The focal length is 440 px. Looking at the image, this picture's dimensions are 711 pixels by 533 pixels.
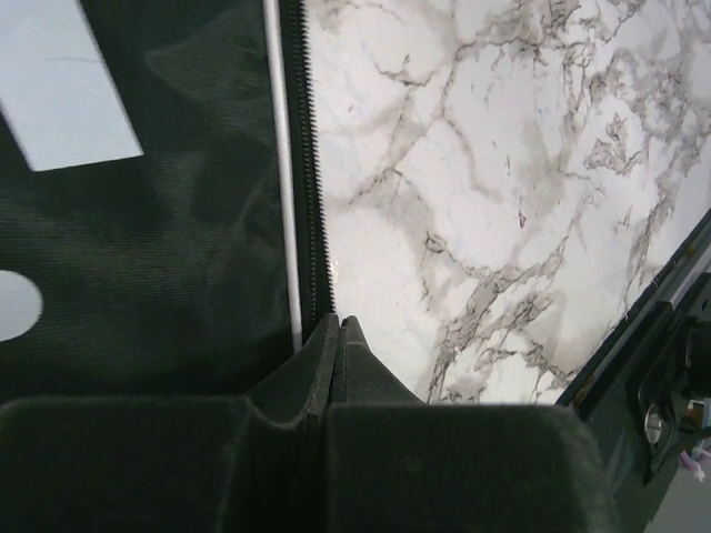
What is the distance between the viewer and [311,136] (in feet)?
0.502

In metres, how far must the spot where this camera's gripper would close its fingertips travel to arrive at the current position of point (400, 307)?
0.037

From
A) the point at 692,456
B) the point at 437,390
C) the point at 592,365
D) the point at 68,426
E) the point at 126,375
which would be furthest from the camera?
the point at 692,456

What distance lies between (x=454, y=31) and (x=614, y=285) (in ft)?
0.670

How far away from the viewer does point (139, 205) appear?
0.125 meters

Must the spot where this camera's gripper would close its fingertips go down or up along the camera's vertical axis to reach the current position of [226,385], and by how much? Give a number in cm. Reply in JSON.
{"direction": "down", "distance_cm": 1.9}

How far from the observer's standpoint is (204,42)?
0.440ft

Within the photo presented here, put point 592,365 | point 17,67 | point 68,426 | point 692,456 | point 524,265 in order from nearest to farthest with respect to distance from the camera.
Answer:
point 68,426 → point 17,67 → point 524,265 → point 592,365 → point 692,456

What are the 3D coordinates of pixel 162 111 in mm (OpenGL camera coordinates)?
(-58, 48, -128)

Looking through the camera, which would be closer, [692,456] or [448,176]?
[448,176]

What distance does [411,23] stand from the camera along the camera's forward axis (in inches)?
7.15

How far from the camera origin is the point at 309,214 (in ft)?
0.509

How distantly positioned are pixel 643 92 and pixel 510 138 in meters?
0.187

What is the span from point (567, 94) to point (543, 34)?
1.49 inches

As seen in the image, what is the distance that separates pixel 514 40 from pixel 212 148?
0.177 m

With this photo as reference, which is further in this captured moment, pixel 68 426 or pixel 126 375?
pixel 126 375

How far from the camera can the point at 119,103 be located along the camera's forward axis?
0.398 ft

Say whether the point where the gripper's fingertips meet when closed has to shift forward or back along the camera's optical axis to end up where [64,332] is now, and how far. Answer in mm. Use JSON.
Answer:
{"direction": "back", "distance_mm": 33}

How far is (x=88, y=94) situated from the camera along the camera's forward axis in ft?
0.383

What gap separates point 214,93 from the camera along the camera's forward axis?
13.7 centimetres

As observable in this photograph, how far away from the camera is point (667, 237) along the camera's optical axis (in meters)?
0.357

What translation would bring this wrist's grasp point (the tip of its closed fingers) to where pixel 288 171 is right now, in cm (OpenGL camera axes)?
(-1.8, 5.4, -0.3)

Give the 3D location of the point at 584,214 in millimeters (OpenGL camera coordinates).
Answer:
(143, 36, -272)

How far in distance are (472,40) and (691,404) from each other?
0.331 metres

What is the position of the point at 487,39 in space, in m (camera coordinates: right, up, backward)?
(0.063, 0.115, -0.213)

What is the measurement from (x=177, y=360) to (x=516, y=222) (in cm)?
17.5

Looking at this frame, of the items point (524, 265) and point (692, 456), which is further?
point (692, 456)
